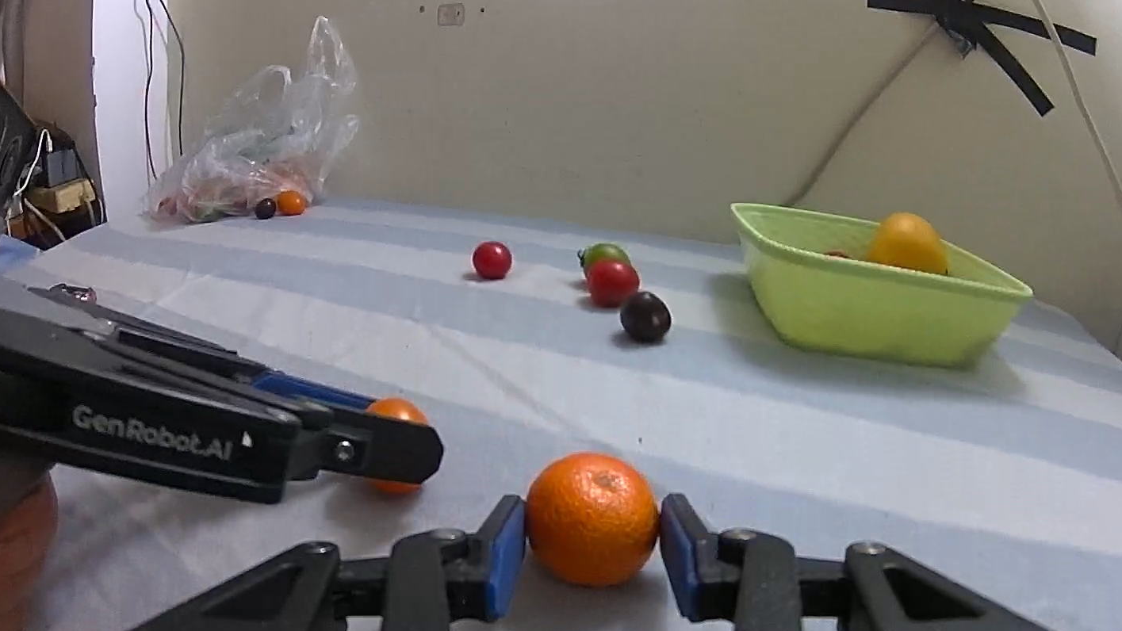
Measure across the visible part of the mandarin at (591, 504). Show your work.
Physical size ~ 3.4 cm
Endpoints: (591, 453), (591, 587)
Size in pixels = 587 - 453 = 134 px
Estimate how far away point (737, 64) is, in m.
0.466
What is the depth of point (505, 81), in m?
0.542
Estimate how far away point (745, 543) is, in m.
0.097
